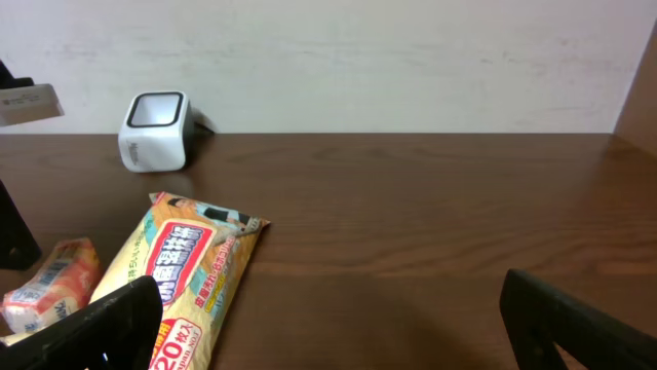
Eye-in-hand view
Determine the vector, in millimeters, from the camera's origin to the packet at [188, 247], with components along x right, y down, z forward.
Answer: -112, 52, 272
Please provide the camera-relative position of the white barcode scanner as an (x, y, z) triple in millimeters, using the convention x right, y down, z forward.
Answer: -234, -70, 460
